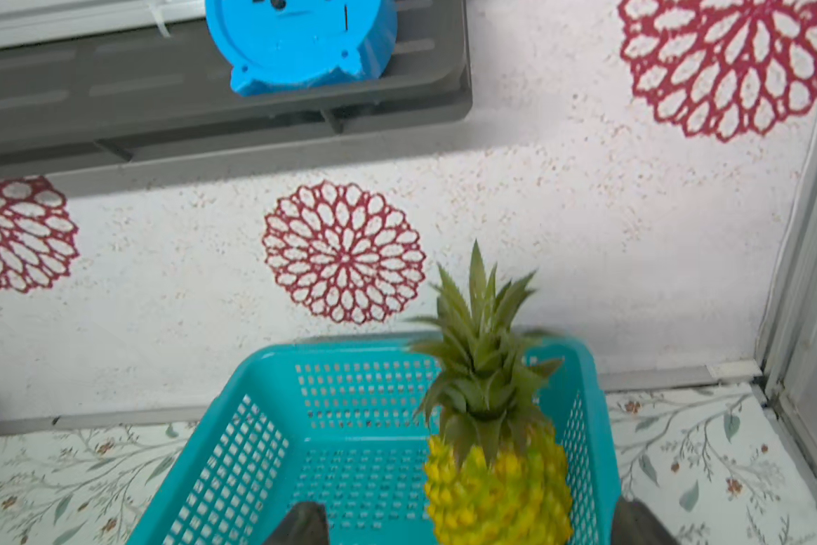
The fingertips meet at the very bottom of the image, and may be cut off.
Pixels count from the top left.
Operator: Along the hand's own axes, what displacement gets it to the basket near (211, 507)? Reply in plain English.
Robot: Using the gripper's own axes, the move from the fingertips to the basket near (211, 507) is 22.6 centimetres left, 27.0 centimetres down and 21.2 centimetres forward.
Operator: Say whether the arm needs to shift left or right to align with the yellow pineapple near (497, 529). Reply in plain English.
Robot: Compared with the jaws, the yellow pineapple near (497, 529) is off to the right.
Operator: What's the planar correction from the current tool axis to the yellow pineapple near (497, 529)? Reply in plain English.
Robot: To center the yellow pineapple near (497, 529) on the tool axis, the gripper moves 1.7 centimetres right and 20.6 centimetres down.
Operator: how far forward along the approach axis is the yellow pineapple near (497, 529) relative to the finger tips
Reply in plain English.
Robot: Depth-wise, along the approach, the yellow pineapple near (497, 529) lies in front of the fingers by 14.9 centimetres.
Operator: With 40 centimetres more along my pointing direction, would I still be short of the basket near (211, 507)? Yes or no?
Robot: no
